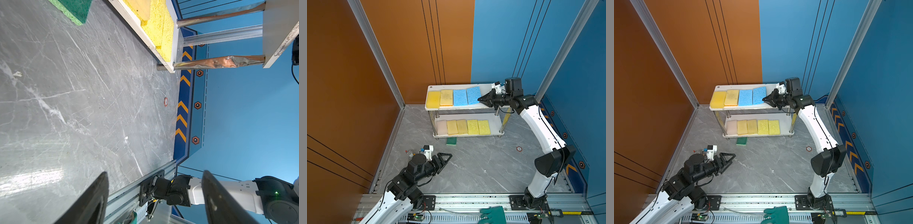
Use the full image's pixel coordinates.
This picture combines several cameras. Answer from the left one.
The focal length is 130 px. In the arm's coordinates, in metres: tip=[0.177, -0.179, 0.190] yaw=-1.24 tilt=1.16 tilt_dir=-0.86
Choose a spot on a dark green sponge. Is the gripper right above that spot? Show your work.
Dark green sponge: at (69, 2)
Spot straight below the gripper: (23, 138)
Gap right in the image ≈ 0.059 m
Gap up in the image ≈ 0.174 m
Image right, in the arm's axes = (cos(yaw), sin(yaw)) = (cos(-1.24), sin(-1.24)) = (0.325, -0.946)
Image up, in the arm's axes = (-sin(yaw), cos(yaw)) = (0.946, 0.325)
Move = gap right * image right + gap up * image up = 0.059 * (0.325, -0.946) + 0.174 * (0.946, 0.325) = (0.184, 0.001) m
Goal = tip + move = (0.177, -0.179) + (0.184, 0.001) = (0.361, -0.178) m
Length of the move = sqrt(0.184^2 + 0.001^2) = 0.184 m
Lined up (within 0.02 m)? 0.184 >= 0.02, so no
